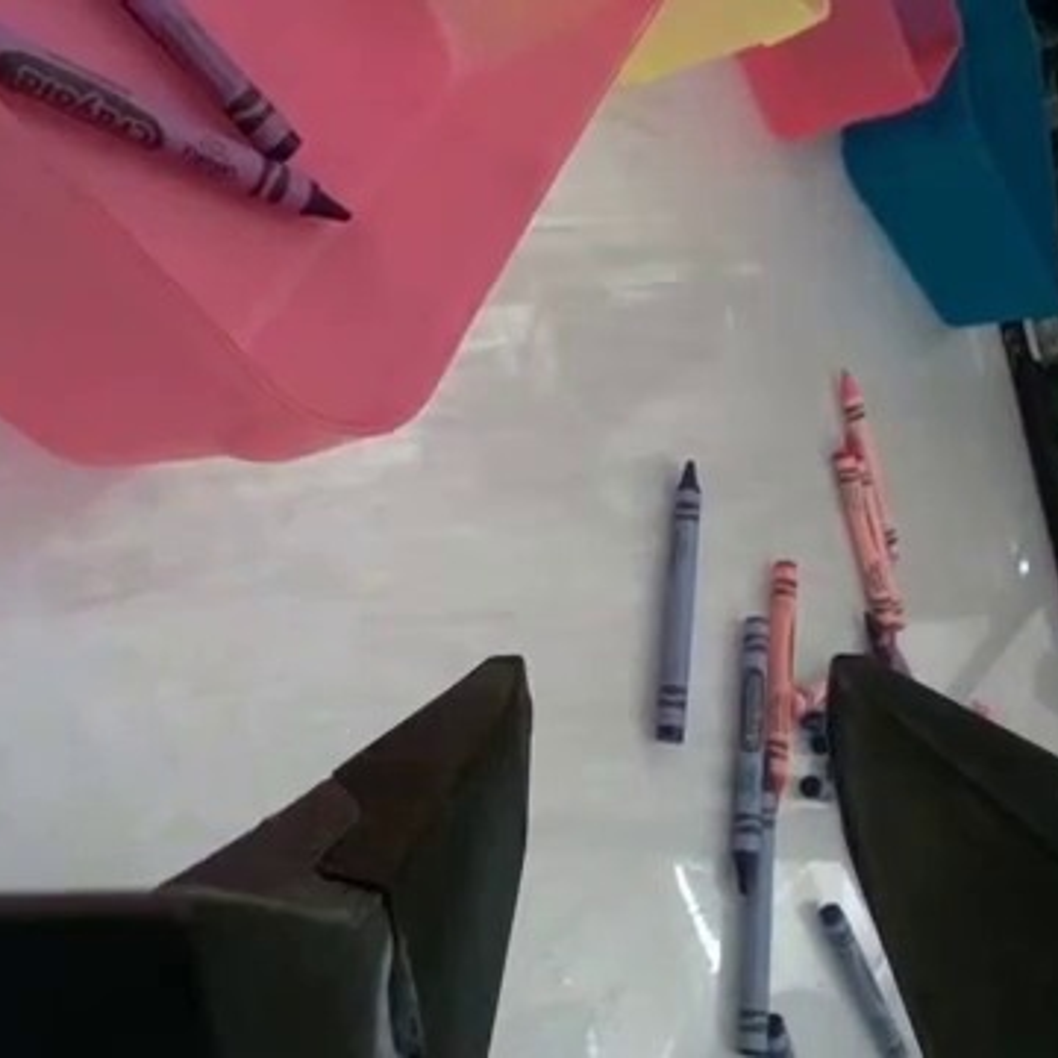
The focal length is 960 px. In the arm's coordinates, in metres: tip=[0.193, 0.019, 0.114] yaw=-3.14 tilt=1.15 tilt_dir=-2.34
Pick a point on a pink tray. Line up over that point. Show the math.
Pink tray: at (166, 324)
Spot straight below the gripper: (138, 766)
Error right in the picture ≈ -0.044 m, ignoring height (the point only appears right of the landing spot because of the viewpoint)
Error up in the picture ≈ 0.043 m
Picture right, in the arm's axes = (cos(yaw), sin(yaw)) = (cos(-3.14), sin(-3.14)) = (-1.000, -0.002)
Picture up, in the arm's axes = (-sin(yaw), cos(yaw)) = (0.002, -1.000)
Move = error right * picture right + error up * picture up = -0.044 * (-1.000, -0.002) + 0.043 * (0.002, -1.000) = (0.044, -0.043) m
New position = tip + move = (0.193, 0.019) + (0.044, -0.043) = (0.237, -0.024) m
Distance to move = sqrt(0.044^2 + (-0.043)^2) = 0.062 m
Lined up already (within 0.02 m)? 0.062 >= 0.02, so no
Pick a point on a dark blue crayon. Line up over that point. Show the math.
Dark blue crayon: at (683, 568)
Spot straight below the gripper: (138, 766)
Error right in the picture ≈ 0.162 m
Error up in the picture ≈ 0.079 m
Picture right, in the arm's axes = (cos(yaw), sin(yaw)) = (cos(-3.14), sin(-3.14)) = (-1.000, -0.002)
Picture up, in the arm's axes = (-sin(yaw), cos(yaw)) = (0.002, -1.000)
Move = error right * picture right + error up * picture up = 0.162 * (-1.000, -0.002) + 0.079 * (0.002, -1.000) = (-0.162, -0.079) m
New position = tip + move = (0.193, 0.019) + (-0.162, -0.079) = (0.031, -0.060) m
Distance to move = sqrt((-0.162)^2 + (-0.079)^2) = 0.180 m
Lined up already (within 0.02 m)? 0.180 >= 0.02, so no
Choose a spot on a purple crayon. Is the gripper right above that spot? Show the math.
Purple crayon: at (4, 57)
Spot straight below the gripper: (138, 766)
Error right in the picture ≈ -0.053 m
Error up in the picture ≈ 0.105 m
Picture right, in the arm's axes = (cos(yaw), sin(yaw)) = (cos(-3.14), sin(-3.14)) = (-1.000, -0.002)
Picture up, in the arm's axes = (-sin(yaw), cos(yaw)) = (0.002, -1.000)
Move = error right * picture right + error up * picture up = -0.053 * (-1.000, -0.002) + 0.105 * (0.002, -1.000) = (0.053, -0.105) m
New position = tip + move = (0.193, 0.019) + (0.053, -0.105) = (0.246, -0.086) m
Distance to move = sqrt(0.053^2 + (-0.105)^2) = 0.118 m
Lined up (within 0.02 m)? 0.118 >= 0.02, so no
